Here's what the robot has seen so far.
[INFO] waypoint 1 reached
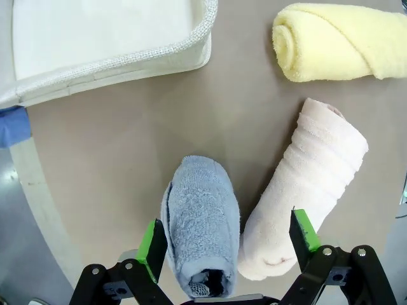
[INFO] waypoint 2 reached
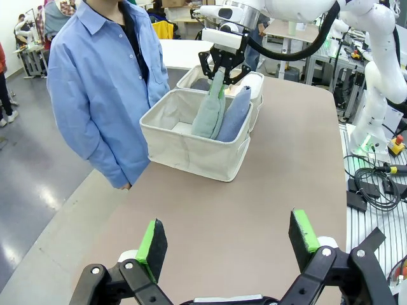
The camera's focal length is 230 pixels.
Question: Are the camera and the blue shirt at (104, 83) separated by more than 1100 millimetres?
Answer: No.

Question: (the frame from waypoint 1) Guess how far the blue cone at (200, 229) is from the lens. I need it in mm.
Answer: Approx. 128 millimetres.

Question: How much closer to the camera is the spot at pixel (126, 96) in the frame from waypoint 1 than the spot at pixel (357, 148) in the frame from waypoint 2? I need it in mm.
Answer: 652 millimetres.

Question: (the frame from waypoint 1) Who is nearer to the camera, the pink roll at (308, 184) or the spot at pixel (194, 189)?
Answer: The spot at pixel (194, 189).

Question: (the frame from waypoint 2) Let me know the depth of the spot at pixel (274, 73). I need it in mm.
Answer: Approx. 3325 millimetres.

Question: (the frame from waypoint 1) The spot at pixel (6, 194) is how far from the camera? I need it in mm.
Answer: Approx. 1288 millimetres.

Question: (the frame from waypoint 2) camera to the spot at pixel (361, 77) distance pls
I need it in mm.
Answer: Approx. 1961 millimetres.

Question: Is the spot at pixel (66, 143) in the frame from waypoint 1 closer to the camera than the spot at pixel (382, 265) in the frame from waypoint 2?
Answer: Yes.

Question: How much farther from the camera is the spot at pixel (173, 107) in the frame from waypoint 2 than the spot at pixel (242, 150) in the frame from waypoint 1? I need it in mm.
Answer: 499 millimetres.

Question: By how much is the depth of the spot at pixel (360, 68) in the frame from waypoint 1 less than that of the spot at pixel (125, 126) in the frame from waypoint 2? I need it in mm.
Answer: 558 millimetres.

